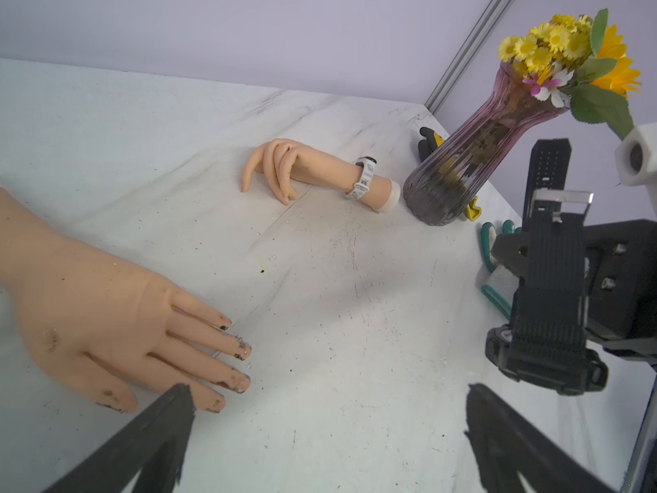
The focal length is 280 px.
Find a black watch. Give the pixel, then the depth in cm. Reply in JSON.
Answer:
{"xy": [550, 298], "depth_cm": 16.6}

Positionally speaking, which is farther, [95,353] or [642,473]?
[642,473]

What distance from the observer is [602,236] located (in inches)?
6.59

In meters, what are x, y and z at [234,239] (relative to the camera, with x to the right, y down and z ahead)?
(-0.105, -0.007, 0.309)

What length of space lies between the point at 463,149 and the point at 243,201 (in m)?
0.314

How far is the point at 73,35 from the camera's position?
1.171 feet

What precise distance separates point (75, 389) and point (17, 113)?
0.296m

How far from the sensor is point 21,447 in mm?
176

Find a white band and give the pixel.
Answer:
(364, 178)

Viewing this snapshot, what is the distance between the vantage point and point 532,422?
0.330 m

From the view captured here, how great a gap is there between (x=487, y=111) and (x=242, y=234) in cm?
34.4

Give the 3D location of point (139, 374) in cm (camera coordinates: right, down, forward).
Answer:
(-13.5, 8.5, 20.0)

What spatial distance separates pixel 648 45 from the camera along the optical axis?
0.466 metres

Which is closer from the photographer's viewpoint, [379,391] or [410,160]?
[379,391]

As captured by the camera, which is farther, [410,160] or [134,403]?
[410,160]

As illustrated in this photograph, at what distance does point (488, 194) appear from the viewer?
2.018ft

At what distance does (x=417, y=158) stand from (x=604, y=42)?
0.330 meters

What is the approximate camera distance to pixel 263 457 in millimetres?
218

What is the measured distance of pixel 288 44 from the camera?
0.484 metres
